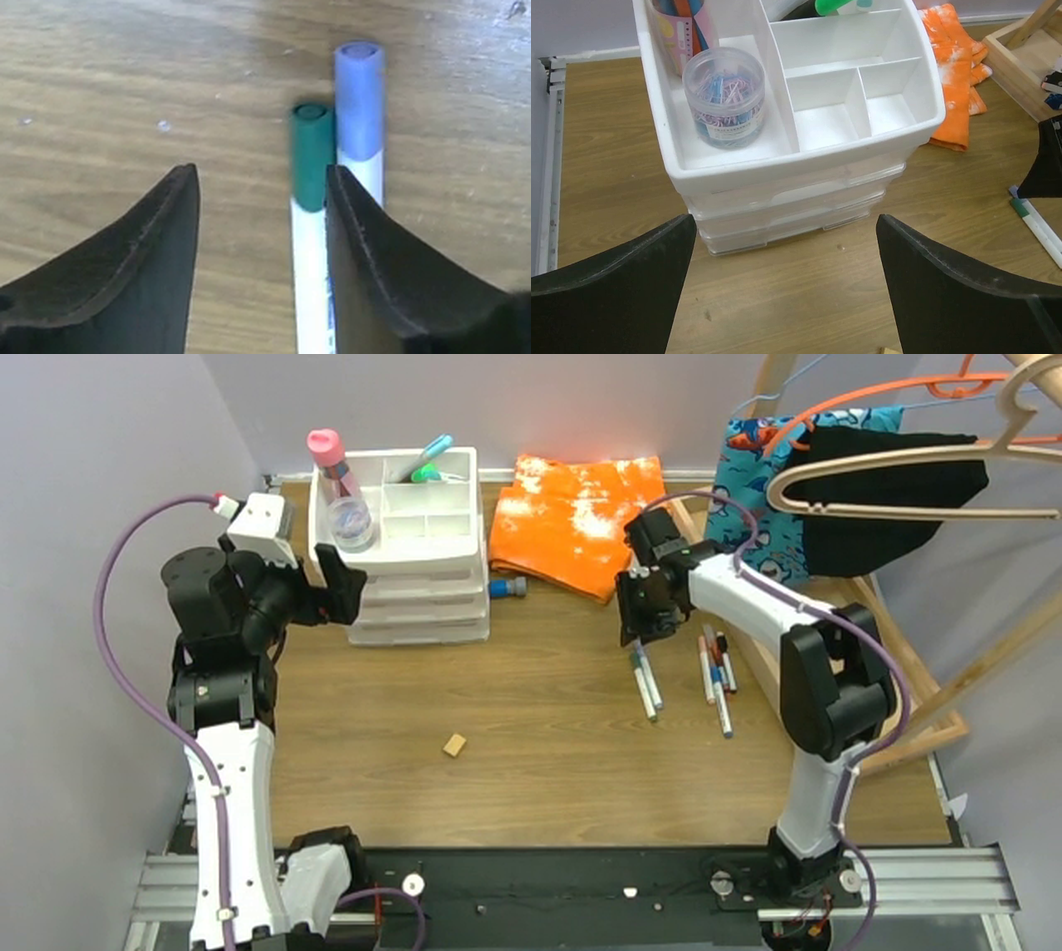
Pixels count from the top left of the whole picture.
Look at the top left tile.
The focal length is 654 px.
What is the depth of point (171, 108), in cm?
19.2
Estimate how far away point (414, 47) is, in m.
0.17
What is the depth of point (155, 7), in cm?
17.7
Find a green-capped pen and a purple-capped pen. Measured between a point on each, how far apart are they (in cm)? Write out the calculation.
Green-capped pen: pixel (312, 258), depth ≈ 20.3 cm
Purple-capped pen: pixel (359, 115), depth ≈ 17.5 cm
Difference across the image ≈ 4.7 cm
Depth difference = 20.3 − 17.5 = 2.8 cm
Total distance = √(difference across the image² + depth difference²) = √(4.7² + 2.8²) = 5.5 cm
